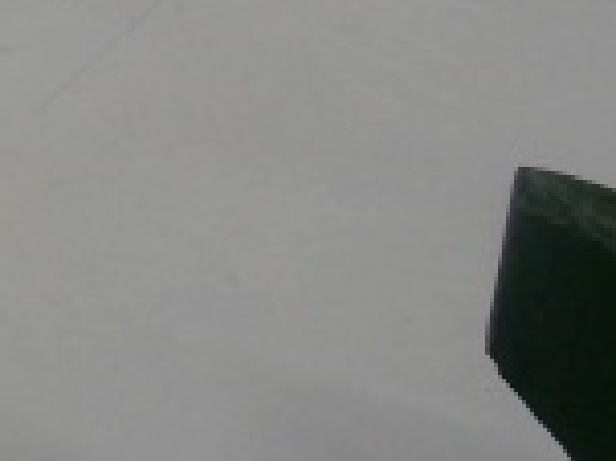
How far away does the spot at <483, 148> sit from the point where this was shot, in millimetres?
About 238 millimetres.
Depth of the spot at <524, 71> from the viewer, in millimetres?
About 271 millimetres.
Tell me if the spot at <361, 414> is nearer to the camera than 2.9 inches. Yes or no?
No.
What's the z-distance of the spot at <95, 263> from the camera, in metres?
About 0.193 metres.
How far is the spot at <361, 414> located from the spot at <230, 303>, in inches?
About 1.4 inches.
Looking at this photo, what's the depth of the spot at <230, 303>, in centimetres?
About 18.7 centimetres.
